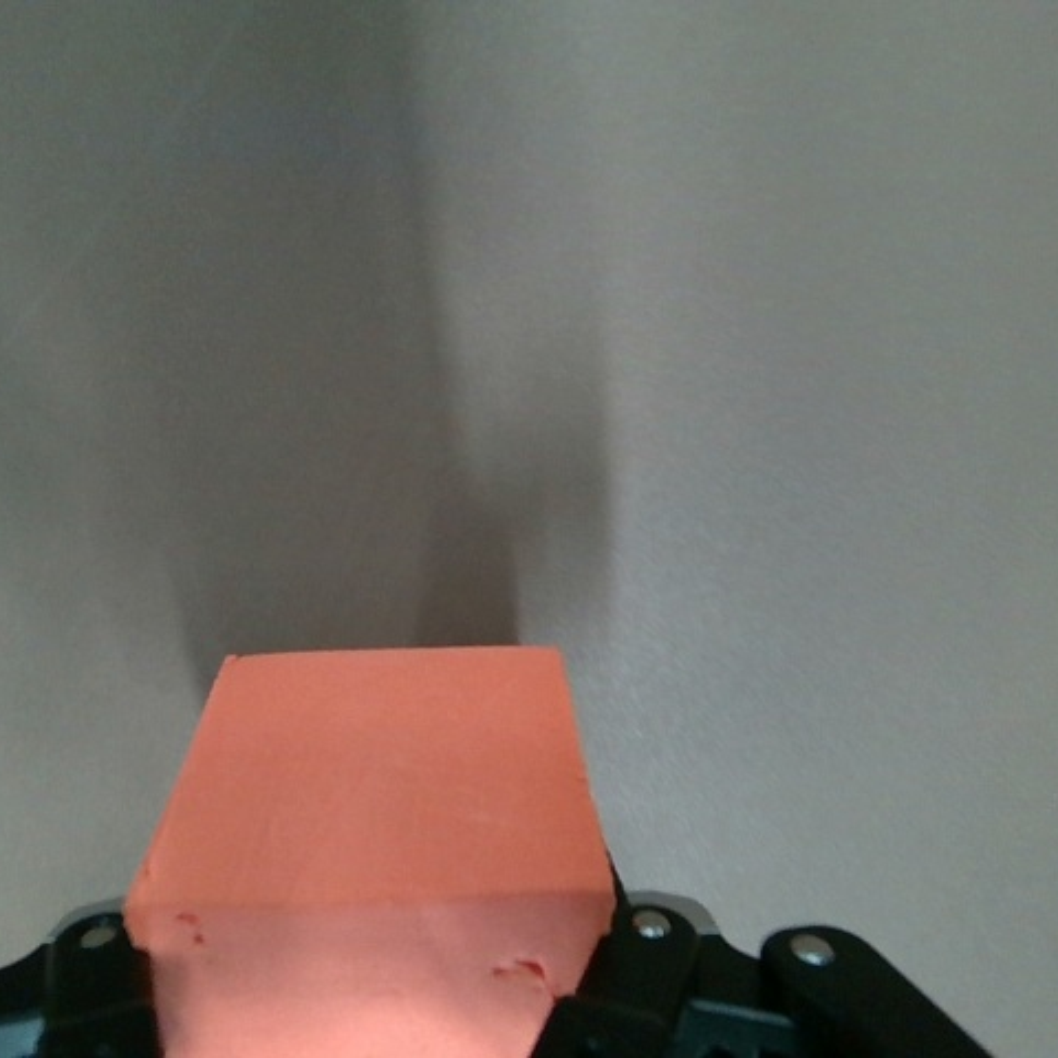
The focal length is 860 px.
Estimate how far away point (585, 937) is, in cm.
11.1
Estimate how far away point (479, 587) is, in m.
0.190
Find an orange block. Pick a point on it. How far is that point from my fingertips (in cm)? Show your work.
Where the fingertips would meet: at (396, 843), depth ≈ 16.4 cm
Orange block: at (375, 880), depth ≈ 11.2 cm
Forward = object depth - fingertip depth = 11.2 - 16.4 = -5.2 cm
Right of the fingertips ≈ 0.1 cm
Down from the fingertips ≈ -1.4 cm
Distance = sqrt(forward^2 + right^2 + down^2) = sqrt((-5.2)^2 + 0.1^2 + (-1.4)^2) = 5.4 cm
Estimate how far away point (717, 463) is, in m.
0.184
